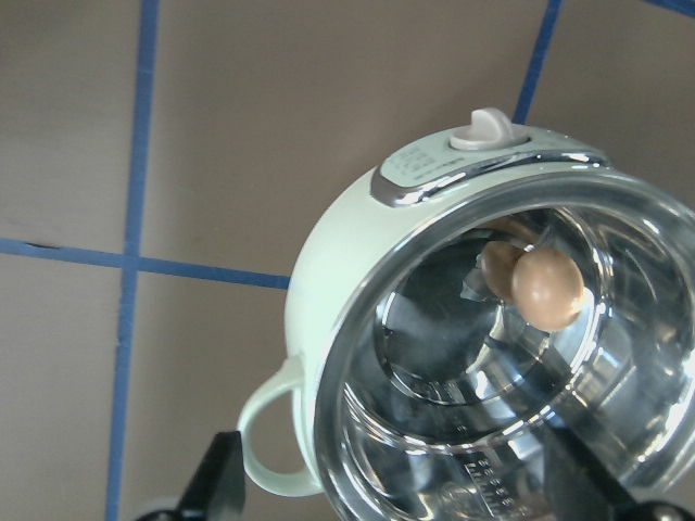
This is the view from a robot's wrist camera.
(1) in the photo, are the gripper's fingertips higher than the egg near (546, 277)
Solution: No.
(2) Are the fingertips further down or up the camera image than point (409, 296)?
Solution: Down.
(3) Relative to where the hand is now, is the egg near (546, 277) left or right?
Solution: Right.
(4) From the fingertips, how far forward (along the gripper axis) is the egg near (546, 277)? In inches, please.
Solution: ~5.5 in.
